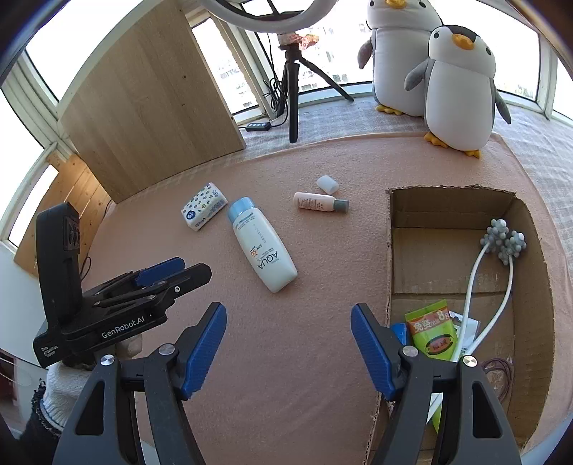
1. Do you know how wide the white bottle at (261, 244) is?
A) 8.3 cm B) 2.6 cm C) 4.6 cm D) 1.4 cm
C) 4.6 cm
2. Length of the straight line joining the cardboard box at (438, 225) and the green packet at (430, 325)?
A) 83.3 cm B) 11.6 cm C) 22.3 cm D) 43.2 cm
B) 11.6 cm
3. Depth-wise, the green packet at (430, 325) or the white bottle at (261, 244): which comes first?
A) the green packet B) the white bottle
A) the green packet
